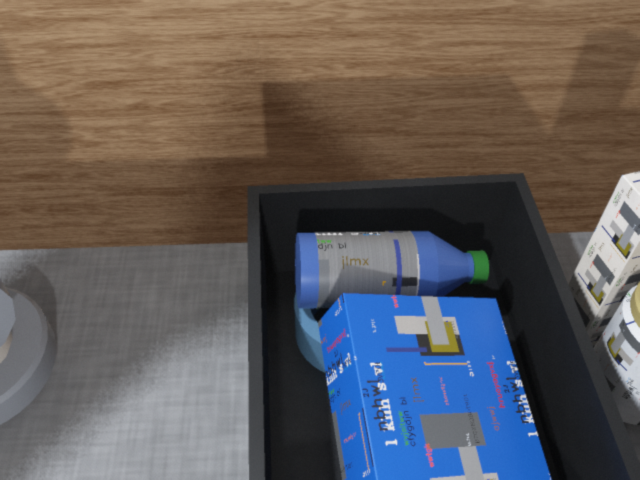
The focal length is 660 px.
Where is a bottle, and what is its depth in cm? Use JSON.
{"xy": [380, 265], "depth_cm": 55.2}
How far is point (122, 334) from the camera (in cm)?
64.0
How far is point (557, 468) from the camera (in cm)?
54.9
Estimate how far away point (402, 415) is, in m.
0.467
